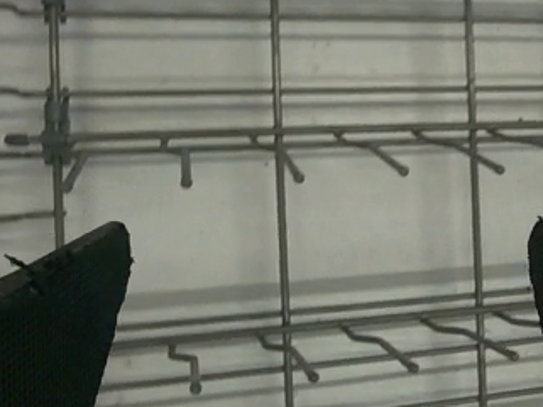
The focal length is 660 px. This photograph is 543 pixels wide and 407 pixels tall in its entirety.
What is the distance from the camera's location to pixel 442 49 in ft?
1.264

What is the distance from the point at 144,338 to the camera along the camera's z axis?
1.189 ft

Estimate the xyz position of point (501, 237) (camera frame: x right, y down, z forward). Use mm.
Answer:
(141, 21, 392)

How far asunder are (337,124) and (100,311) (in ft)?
0.856

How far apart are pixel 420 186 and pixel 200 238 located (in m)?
0.130

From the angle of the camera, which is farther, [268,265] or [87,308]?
[268,265]

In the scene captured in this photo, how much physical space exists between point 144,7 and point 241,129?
84 millimetres

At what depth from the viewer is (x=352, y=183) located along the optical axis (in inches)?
14.84

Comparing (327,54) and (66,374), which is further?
(327,54)

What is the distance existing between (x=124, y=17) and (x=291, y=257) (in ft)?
0.518

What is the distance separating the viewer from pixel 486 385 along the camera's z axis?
0.388m

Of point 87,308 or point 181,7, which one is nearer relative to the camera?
point 87,308

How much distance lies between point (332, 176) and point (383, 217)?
38 millimetres

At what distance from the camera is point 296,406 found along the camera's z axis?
37.8 centimetres

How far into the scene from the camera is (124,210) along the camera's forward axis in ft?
1.177

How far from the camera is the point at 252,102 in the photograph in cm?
36.7

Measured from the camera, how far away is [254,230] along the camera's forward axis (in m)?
0.369

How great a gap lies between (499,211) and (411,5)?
13.6 cm

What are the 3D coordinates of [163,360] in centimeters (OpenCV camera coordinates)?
(-5.6, 8.3, 36.8)

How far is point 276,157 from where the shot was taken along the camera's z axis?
36.2 centimetres

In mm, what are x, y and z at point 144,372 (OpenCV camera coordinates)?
(-66, 89, 366)
